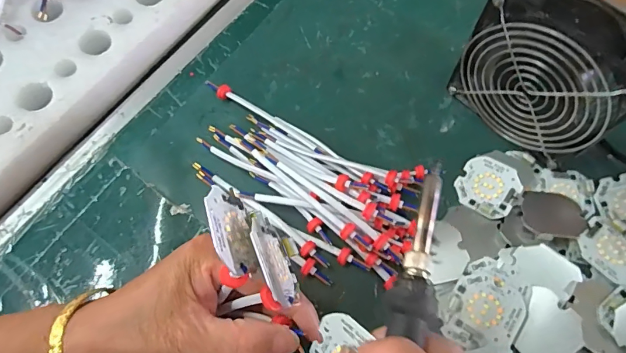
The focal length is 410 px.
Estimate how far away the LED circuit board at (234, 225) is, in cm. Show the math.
Edges: (219, 187), (237, 276)
Physical span ≈ 4.6 cm
Span in pixels = √((237 − 219)² + (276 − 187)²) = 91 px
Distance from the camera = focal length × physical span ÷ span in pixels = 410 × 4.6 ÷ 91 = 20.7 cm
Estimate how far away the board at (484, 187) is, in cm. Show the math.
Edges: (465, 164), (520, 195)
Physical span ≈ 5.2 cm
Span in pixels = √((520 − 465)² + (195 − 164)²) = 63 px
Distance from the camera = focal length × physical span ÷ span in pixels = 410 × 5.2 ÷ 63 = 33.8 cm
